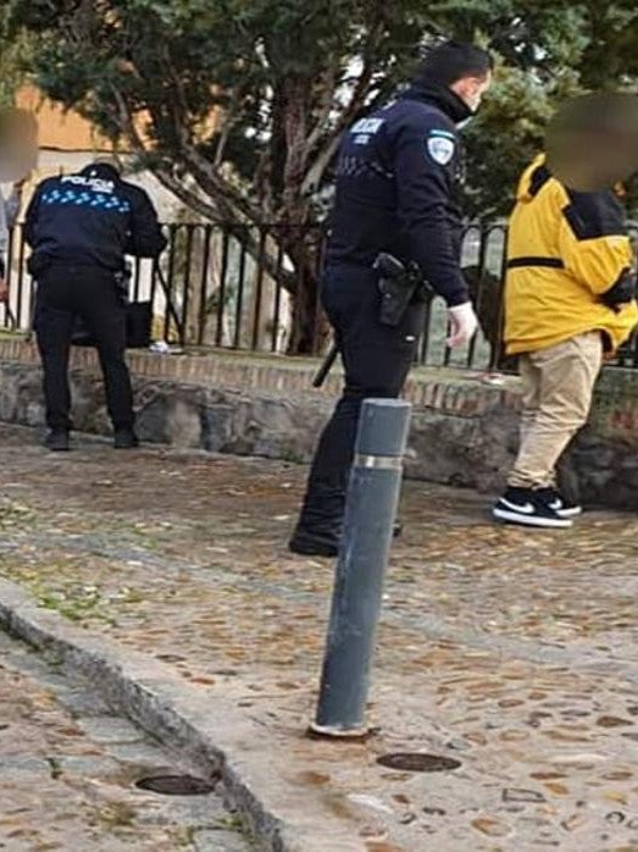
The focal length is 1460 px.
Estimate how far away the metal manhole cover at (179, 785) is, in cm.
408.2
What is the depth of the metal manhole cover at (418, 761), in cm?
391.0
